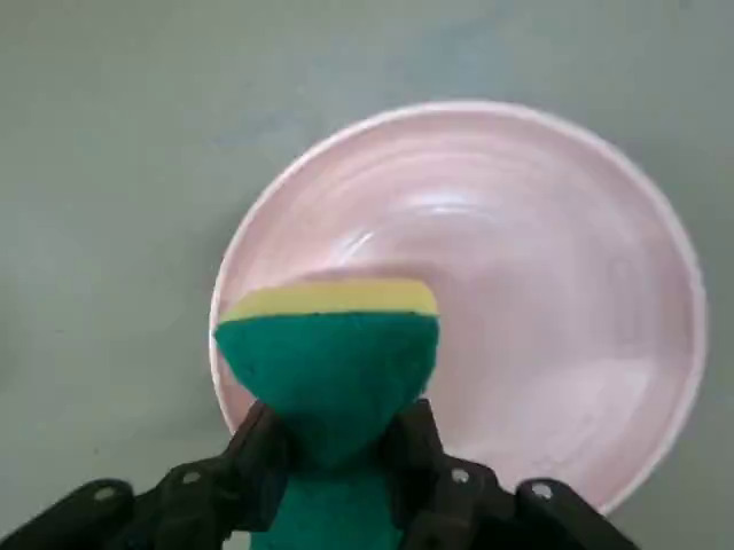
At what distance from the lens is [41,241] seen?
8.06 inches

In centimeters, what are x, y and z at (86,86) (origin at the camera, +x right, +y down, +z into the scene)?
(-12.1, -8.3, 18.7)

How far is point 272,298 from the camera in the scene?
0.143m

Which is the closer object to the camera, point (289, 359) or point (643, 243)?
point (289, 359)

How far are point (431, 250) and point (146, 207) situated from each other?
0.424 feet

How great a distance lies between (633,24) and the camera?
17.1 cm

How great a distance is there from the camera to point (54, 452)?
9.11 inches

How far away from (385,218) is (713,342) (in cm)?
15.8

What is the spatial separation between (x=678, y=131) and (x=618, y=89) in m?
0.030

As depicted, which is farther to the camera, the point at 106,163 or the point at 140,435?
the point at 140,435

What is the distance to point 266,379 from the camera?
131 millimetres

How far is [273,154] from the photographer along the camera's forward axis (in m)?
0.190

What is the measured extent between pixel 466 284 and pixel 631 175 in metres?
0.077

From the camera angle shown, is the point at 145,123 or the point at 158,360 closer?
the point at 145,123

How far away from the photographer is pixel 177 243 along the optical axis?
0.201 m

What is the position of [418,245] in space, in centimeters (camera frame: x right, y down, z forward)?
(2.1, -1.5, 19.3)

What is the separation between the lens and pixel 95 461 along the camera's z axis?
0.759 ft

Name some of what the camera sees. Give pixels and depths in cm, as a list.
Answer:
- sponge [327,348]: 13.0 cm
